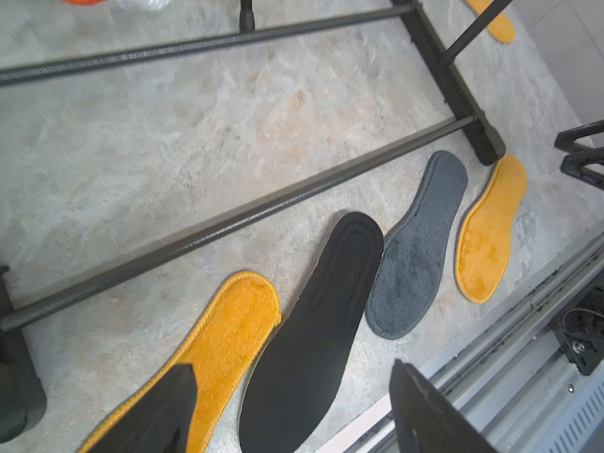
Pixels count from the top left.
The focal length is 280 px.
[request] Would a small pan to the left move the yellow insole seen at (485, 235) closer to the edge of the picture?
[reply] yes
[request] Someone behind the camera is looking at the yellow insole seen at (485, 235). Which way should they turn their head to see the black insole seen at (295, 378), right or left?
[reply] left
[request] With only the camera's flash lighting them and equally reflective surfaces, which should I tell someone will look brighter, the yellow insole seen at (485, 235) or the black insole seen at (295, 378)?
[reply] the black insole
